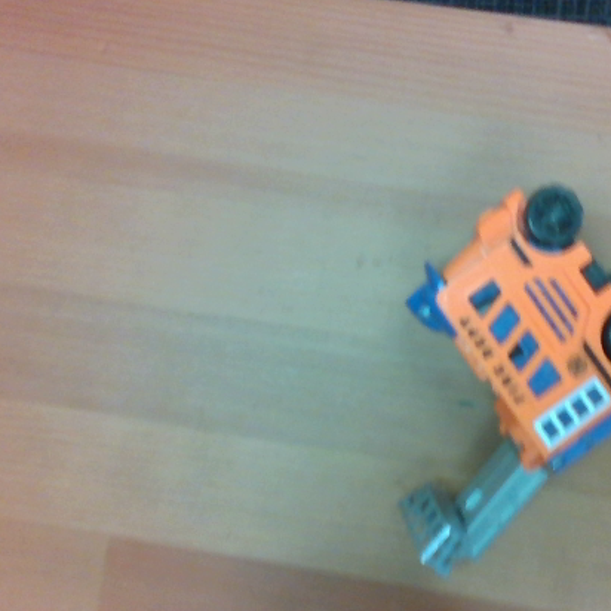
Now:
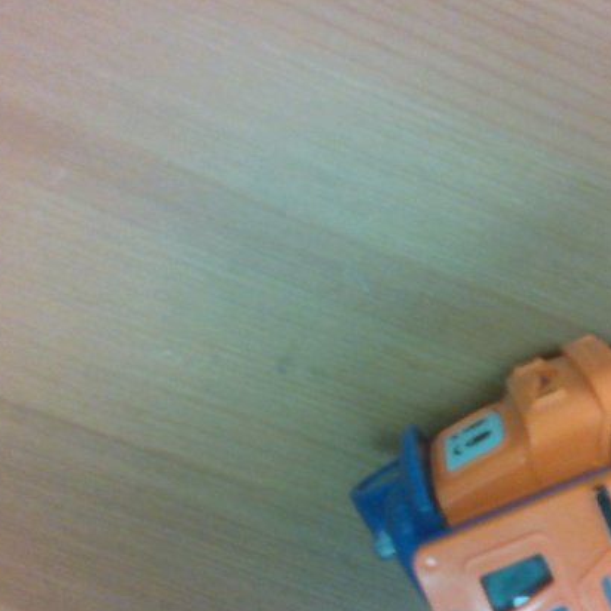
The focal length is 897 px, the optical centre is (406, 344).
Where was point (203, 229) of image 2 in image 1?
[302, 202]
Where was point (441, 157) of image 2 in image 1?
[416, 134]
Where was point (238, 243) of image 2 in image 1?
[321, 205]
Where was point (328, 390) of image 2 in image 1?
[386, 271]
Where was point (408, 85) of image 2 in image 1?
[391, 102]
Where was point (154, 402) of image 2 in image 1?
[296, 300]
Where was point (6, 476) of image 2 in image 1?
[226, 360]
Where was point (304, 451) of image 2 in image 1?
[381, 308]
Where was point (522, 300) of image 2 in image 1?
[478, 197]
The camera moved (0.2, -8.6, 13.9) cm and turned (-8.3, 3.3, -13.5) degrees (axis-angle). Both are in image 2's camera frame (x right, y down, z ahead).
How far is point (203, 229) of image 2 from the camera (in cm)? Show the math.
In image 1: (302, 202)
Lens distortion: small
With the camera's turn undone = (302, 202) rotated by (8.3, -3.3, 13.5) degrees = (298, 36)
Disparity in y = 36 − 229 = -193 px
Pixels from centre = 36 − 344 = -308 px
Depth = (focal length × move down − pixels from centre × move ahead) / disparity = (897 × (-8.6) − (-308) × 13.9) / (-193) = (-7714.2 − (-4281.2)) / (-193) = -3433 / (-193) = 17.8 cm
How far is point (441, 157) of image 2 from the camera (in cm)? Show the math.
In image 1: (416, 134)
Lens distortion: small
With the camera's turn undone = (416, 134) rotated by (8.3, -3.3, 13.5) degrees = (431, -5)
Disparity in y = -5 − 157 = -162 px
Pixels from centre = -5 − 344 = -349 px
Depth = (focal length × move down − pixels from centre × move ahead) / disparity = (897 × (-8.6) − (-349) × 13.9) / (-162) = (-7714.2 − (-4851.1)) / (-162) = -2863.1 / (-162) = 17.7 cm
